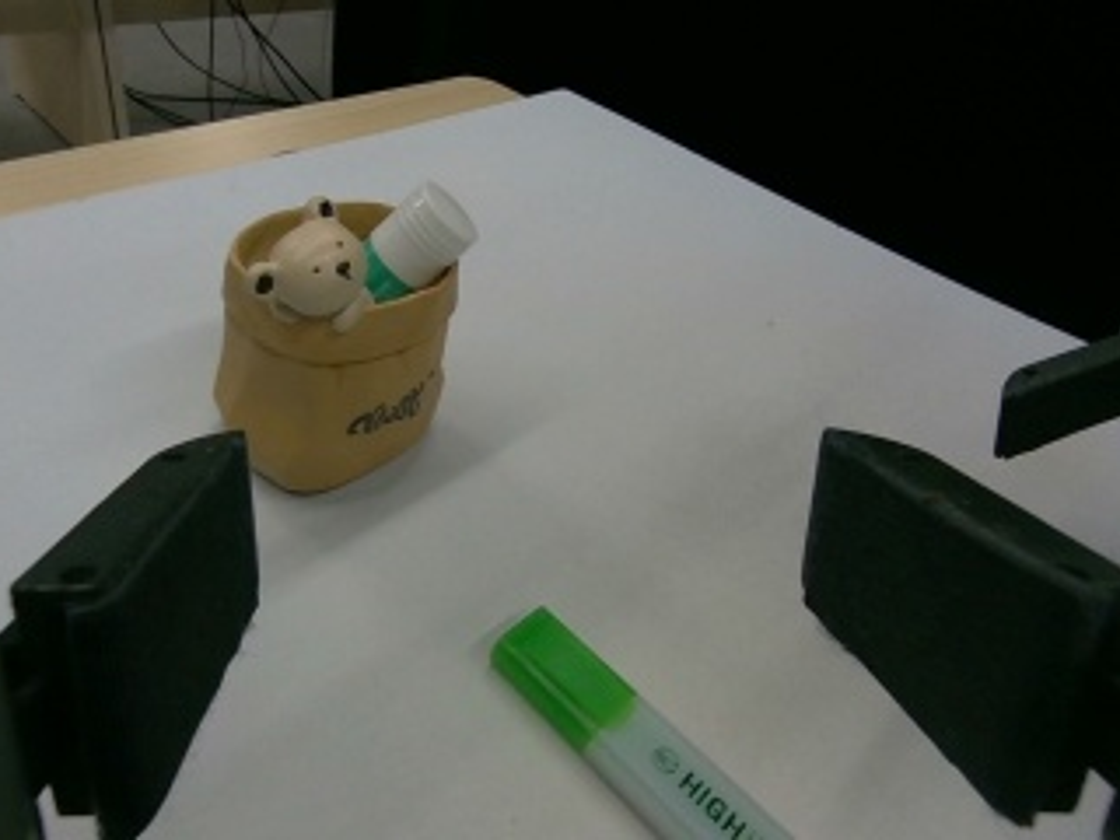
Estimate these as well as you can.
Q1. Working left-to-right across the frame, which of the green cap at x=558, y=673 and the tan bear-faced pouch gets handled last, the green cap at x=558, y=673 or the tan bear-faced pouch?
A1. The green cap

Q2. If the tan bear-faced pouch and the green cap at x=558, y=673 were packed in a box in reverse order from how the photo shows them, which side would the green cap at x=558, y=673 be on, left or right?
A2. Left

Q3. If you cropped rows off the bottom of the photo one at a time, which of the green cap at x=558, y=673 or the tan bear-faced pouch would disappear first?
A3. The green cap

